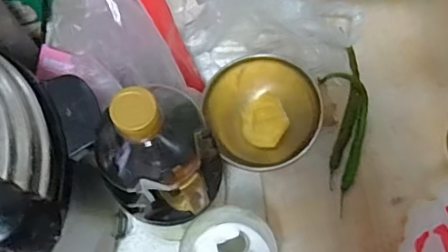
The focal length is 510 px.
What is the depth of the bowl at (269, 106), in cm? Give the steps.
Edge pixels: (202, 111), (322, 111)
Actual size ≈ 14.0 cm
Size in pixels = 322 − 202 = 120 px
Depth = focal length × actual size / size in pixels = 510 × 14.0 / 120 = 59.5 cm
